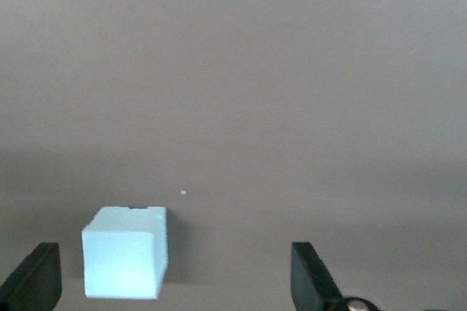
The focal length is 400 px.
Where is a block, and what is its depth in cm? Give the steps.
Pixel: (124, 238)
Edge pixels: (125, 207), (125, 298)
Size in pixels = 298 - 207 = 91 px
Physical size ≈ 7.8 cm
Distance from the camera = focal length · physical size / size in pixels = 400 · 7.8 / 91 = 34.3 cm
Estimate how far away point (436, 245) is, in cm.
36.6
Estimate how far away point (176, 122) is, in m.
0.365
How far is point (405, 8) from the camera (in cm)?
33.7
